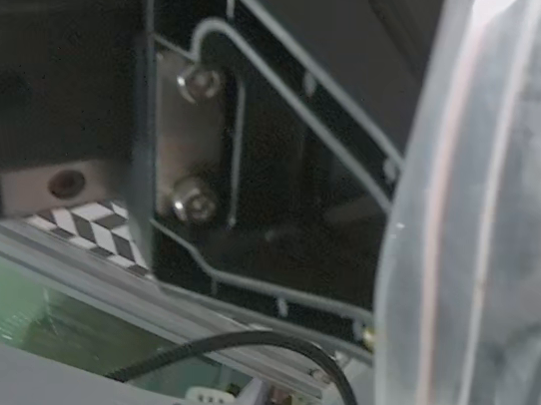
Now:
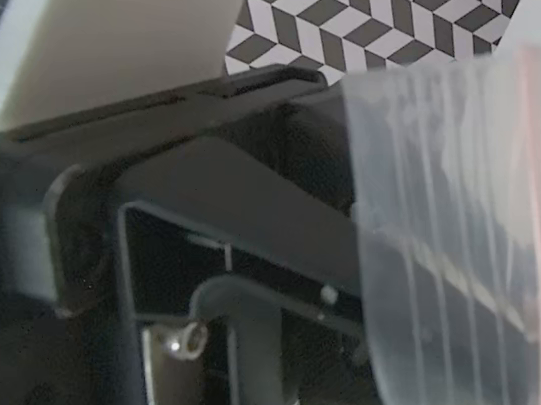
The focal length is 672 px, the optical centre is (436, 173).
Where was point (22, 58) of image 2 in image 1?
moved
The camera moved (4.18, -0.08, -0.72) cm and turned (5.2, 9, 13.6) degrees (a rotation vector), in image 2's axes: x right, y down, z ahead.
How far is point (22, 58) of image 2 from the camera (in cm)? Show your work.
Same point in image 1: it moved, so can't triangulate
Depth ~ 10.8 cm
